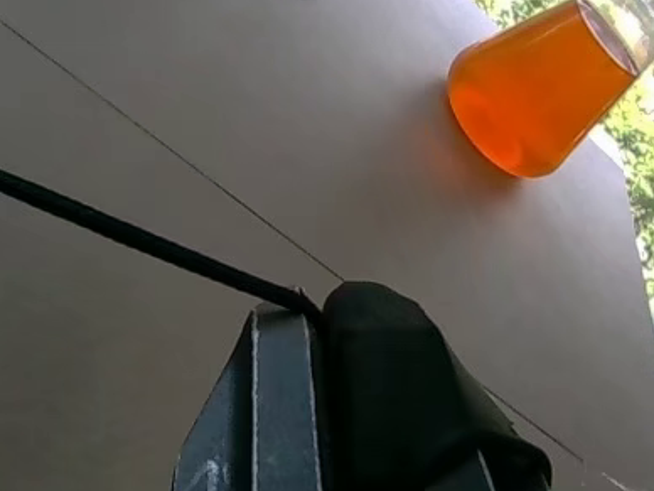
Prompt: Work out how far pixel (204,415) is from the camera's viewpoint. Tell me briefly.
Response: 2.7 inches.

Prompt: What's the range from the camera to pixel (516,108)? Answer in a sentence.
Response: The depth is 17.7 inches.

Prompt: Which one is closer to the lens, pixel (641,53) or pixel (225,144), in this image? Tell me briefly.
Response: Pixel (225,144), by the look of it.

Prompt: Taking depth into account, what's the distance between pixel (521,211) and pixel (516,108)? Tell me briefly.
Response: Straight line: 2.7 inches.

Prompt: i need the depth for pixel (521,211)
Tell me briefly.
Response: 18.3 inches from the camera.

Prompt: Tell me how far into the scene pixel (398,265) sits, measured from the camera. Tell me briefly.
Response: 13.1 inches from the camera.

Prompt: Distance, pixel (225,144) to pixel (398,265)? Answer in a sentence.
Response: My estimate is 4.2 inches.

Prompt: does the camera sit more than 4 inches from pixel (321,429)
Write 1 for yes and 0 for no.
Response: 0

